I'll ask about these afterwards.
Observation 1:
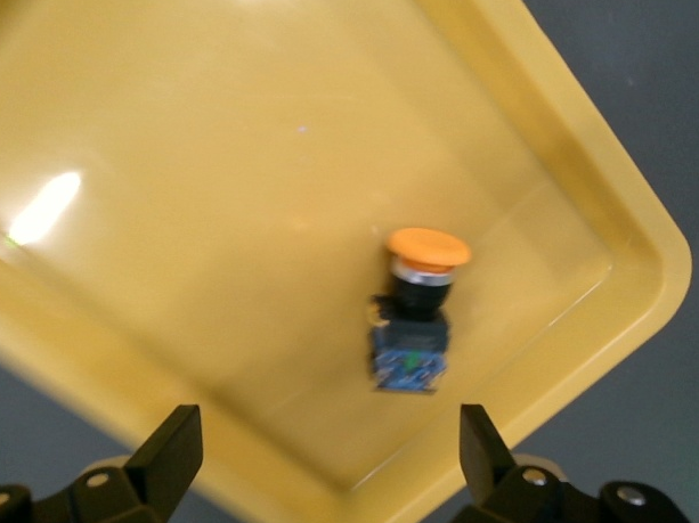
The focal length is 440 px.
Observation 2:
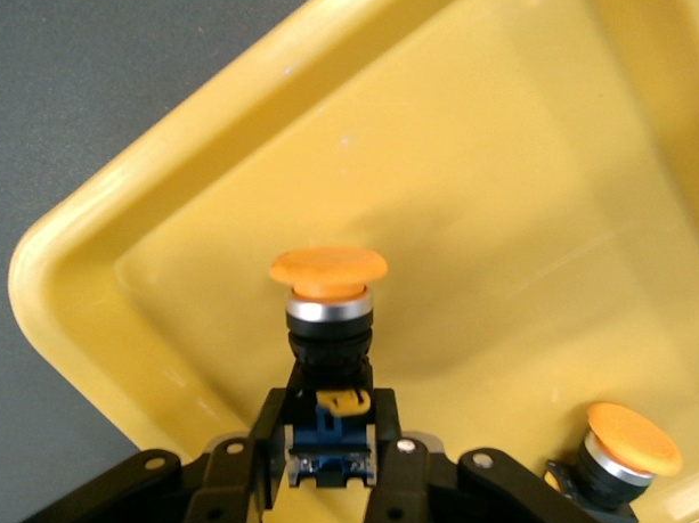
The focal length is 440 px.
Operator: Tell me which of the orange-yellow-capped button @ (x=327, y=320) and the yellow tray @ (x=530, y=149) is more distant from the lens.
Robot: the yellow tray
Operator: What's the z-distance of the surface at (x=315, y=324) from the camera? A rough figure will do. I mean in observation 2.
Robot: 141 millimetres
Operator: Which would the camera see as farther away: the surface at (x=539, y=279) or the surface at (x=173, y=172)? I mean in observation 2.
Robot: the surface at (x=539, y=279)
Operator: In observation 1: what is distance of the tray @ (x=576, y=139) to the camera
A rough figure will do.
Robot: 201 millimetres
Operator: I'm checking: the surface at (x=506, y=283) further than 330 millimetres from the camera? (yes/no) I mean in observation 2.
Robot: no
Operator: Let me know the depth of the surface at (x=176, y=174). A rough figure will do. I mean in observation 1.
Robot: 213 millimetres
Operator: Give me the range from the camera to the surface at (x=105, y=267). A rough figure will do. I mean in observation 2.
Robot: 180 millimetres
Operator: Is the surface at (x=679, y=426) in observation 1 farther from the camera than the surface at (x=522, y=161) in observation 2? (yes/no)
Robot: yes
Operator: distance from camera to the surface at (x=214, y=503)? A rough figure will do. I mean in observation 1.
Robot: 281 millimetres
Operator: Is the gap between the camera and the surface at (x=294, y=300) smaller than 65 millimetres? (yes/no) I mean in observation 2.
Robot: no
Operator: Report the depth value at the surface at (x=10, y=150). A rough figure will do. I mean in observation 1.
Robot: 203 millimetres
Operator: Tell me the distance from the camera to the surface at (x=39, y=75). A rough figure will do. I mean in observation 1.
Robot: 195 millimetres
